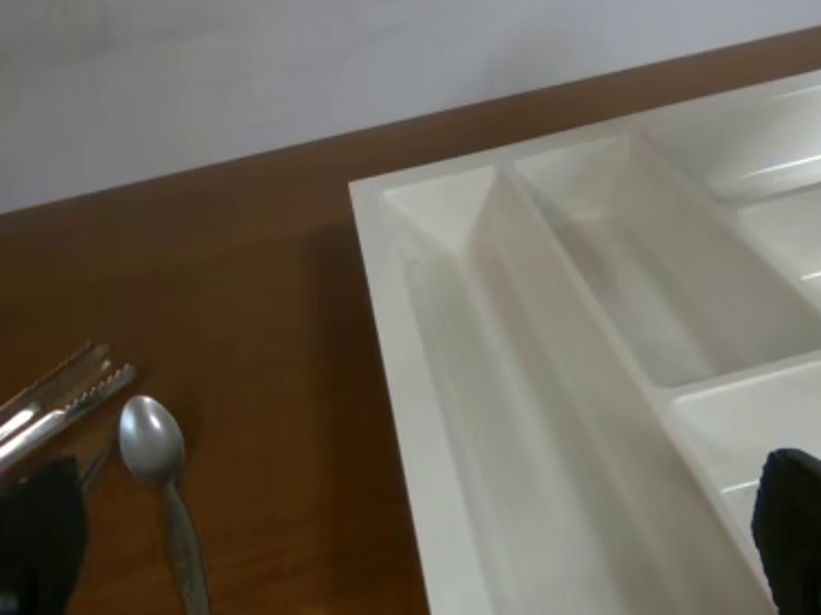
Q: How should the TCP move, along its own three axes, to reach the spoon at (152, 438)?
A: 0.124 metres left, 0.151 metres down and 0.178 metres forward
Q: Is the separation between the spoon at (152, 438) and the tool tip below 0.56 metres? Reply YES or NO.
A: YES
